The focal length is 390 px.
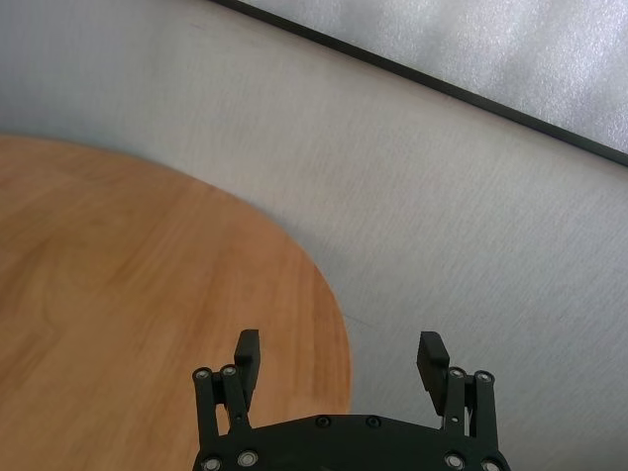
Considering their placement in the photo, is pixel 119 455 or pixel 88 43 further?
pixel 88 43

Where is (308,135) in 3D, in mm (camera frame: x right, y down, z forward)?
(-7, -135, 527)

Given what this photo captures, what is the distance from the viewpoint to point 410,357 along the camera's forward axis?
0.62 m

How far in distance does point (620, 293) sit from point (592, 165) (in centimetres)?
17.8

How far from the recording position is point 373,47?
44.6cm

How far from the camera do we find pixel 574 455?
2.024 ft

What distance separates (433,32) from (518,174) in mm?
197

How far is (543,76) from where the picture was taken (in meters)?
0.41

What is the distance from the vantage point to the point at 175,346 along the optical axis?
0.32 m

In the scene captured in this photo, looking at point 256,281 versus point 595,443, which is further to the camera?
point 595,443

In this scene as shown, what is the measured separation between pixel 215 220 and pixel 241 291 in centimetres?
14.2

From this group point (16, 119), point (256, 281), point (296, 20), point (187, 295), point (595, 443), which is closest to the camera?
point (187, 295)

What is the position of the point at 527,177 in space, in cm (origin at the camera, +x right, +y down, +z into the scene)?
(26.0, -7.1, 47.4)

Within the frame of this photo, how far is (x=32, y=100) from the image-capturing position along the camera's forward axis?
2.033 feet

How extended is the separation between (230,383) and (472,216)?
0.45m

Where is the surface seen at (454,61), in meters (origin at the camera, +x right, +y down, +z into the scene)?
(0.155, -0.192, 0.431)

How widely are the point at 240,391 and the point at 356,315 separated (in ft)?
1.64

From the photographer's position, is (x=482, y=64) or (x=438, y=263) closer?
(x=482, y=64)

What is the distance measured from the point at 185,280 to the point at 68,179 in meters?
0.22

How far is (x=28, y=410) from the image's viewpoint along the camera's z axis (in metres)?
0.24

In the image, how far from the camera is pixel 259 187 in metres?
0.58

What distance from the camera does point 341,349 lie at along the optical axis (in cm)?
37.4

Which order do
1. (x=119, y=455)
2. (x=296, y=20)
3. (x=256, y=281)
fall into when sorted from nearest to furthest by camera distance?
(x=119, y=455)
(x=256, y=281)
(x=296, y=20)
